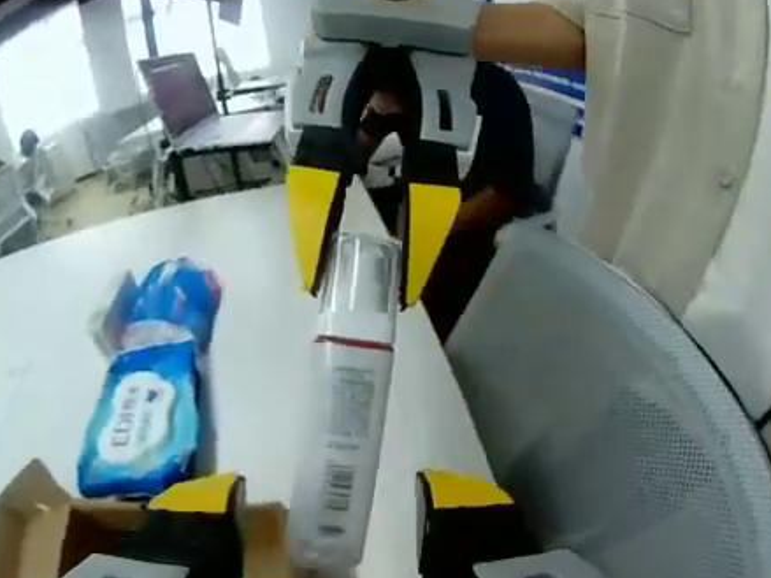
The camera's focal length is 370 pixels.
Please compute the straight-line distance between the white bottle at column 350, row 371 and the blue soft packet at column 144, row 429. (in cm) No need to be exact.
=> 26 cm.
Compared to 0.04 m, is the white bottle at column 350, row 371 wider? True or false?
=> False.
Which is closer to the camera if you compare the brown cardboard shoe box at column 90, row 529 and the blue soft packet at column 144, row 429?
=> The brown cardboard shoe box.
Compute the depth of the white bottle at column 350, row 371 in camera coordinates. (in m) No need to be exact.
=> 0.12 m.
